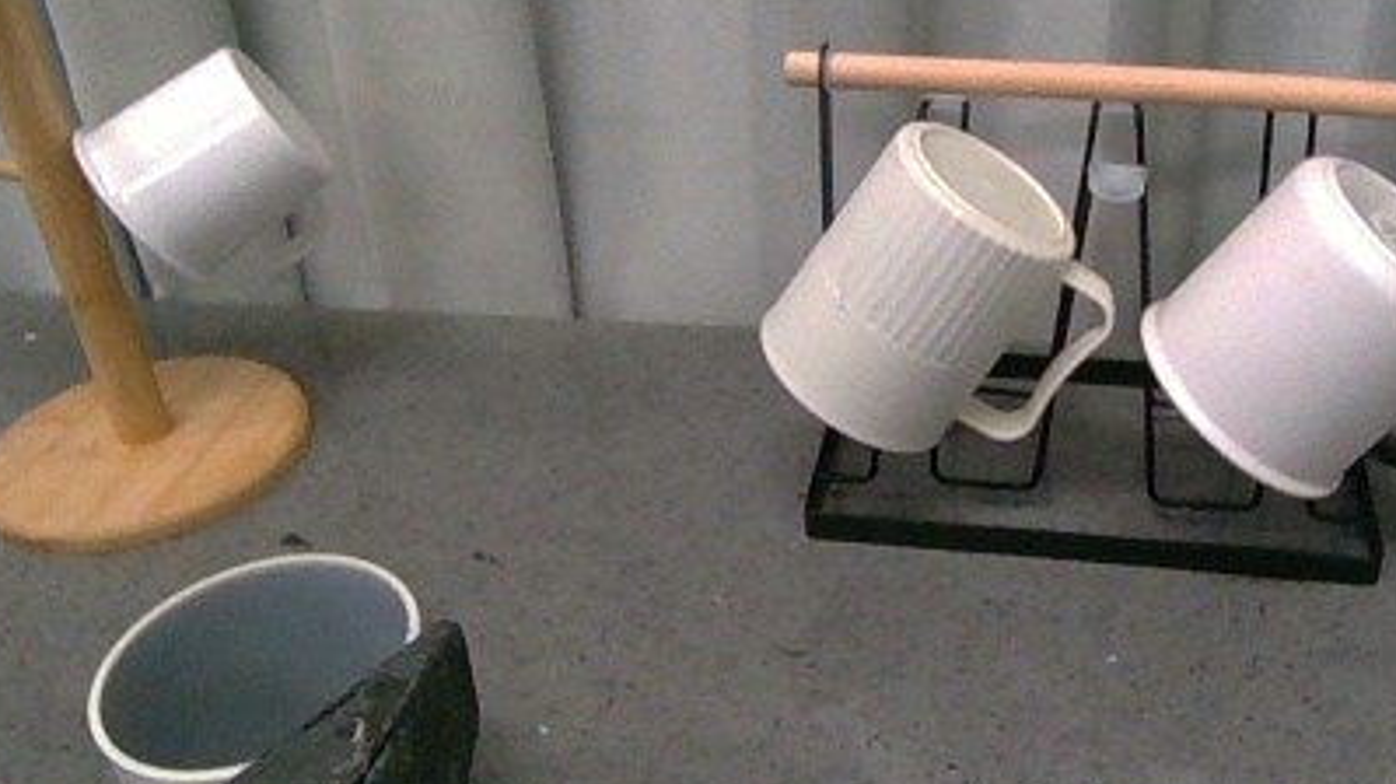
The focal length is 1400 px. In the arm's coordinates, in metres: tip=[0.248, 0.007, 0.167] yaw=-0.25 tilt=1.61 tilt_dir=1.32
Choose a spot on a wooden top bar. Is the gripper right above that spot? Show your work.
Wooden top bar: pixel (1117, 82)
Spot straight below the gripper: below the image
Error right in the image ≈ 0.067 m
Error up in the image ≈ 0.423 m
Image right, in the arm's axes = (cos(yaw), sin(yaw)) = (cos(-0.25), sin(-0.25)) = (0.969, -0.247)
Image up, in the arm's axes = (-sin(yaw), cos(yaw)) = (0.247, 0.969)
Move = error right * image right + error up * image up = 0.067 * (0.969, -0.247) + 0.423 * (0.247, 0.969) = (0.169, 0.393) m
New position = tip + move = (0.248, 0.007) + (0.169, 0.393) = (0.417, 0.400) m
Distance to move = sqrt(0.169^2 + 0.393^2) = 0.428 m
Lined up (within 0.02 m)? 0.428 >= 0.02, so no
